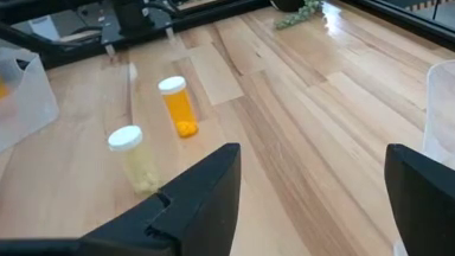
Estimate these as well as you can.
* **the white cap at (125, 138) left/right of gripper:** left
* **the small orange bottle at (172, 88) axial distance ahead of gripper (centimetres):** 26
* **distance camera to the white cap at (125, 138) (centimetres):** 30
* **the small orange bottle at (172, 88) left or right of hand:** left
